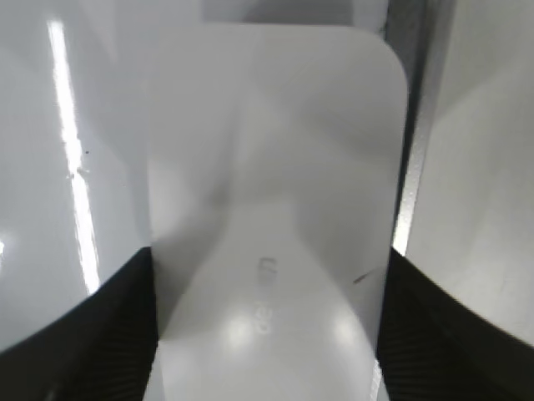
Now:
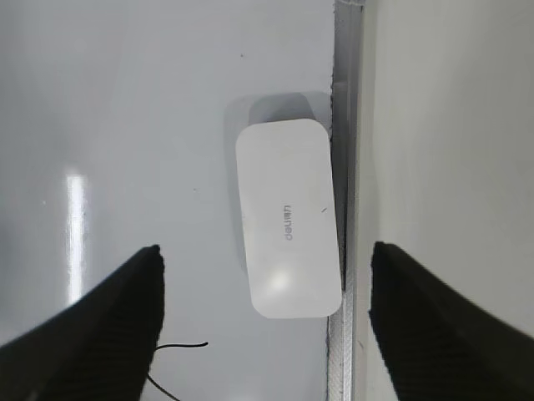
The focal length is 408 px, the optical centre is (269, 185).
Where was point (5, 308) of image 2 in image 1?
out of view
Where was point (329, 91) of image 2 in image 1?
out of view
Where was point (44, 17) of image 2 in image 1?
out of view
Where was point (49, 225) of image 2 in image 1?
out of view
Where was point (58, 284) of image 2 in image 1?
out of view
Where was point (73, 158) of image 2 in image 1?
out of view
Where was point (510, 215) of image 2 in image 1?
out of view
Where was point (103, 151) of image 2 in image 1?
out of view
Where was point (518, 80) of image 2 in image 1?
out of view
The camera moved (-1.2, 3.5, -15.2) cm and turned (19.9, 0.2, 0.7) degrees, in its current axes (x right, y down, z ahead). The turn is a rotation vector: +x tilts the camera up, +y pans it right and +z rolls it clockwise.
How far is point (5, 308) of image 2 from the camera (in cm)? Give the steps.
Match in image 1: out of view, so can't triangulate
Estimated depth ~ 32.4 cm
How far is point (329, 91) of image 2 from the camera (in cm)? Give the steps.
Match in image 1: out of view, so can't triangulate
Estimated depth ~ 26.9 cm
